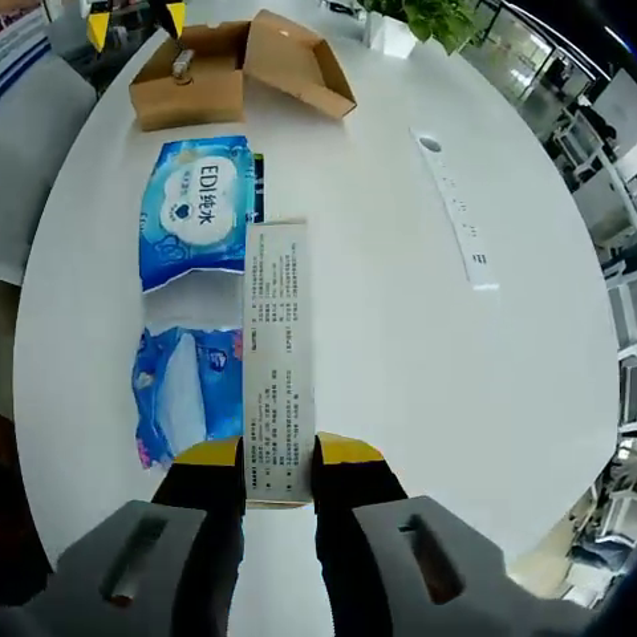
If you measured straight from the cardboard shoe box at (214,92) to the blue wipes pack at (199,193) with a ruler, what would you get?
Looks like 17.1 centimeters.
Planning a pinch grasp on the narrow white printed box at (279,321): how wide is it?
Roughly 2.6 centimeters.
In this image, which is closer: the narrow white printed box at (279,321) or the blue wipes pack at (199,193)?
Should be the narrow white printed box.
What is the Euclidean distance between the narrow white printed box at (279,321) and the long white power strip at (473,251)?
I get 32.7 centimeters.
